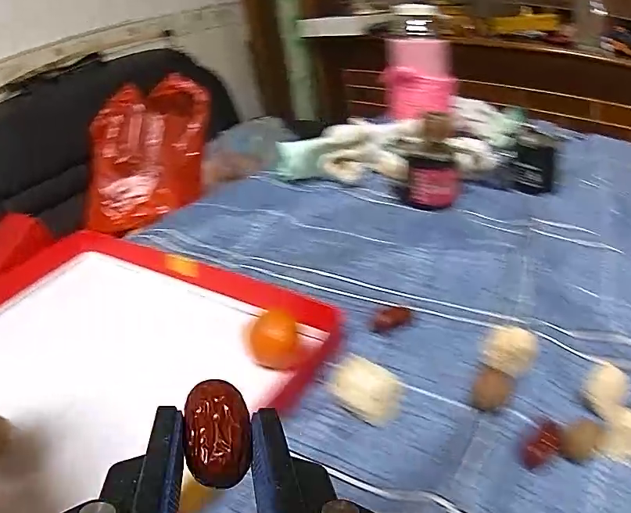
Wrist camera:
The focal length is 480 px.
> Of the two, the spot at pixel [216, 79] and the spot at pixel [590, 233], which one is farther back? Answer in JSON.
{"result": "spot at pixel [216, 79]"}
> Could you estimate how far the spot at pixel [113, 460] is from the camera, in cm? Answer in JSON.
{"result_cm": 21.7}
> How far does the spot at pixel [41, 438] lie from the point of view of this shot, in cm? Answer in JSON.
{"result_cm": 22.6}
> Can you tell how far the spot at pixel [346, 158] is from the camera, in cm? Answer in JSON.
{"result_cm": 51.6}
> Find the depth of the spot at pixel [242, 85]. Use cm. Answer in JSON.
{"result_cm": 186.8}
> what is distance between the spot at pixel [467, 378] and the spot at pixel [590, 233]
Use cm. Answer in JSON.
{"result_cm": 22.8}
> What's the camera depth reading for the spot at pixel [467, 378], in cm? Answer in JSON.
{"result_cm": 26.6}
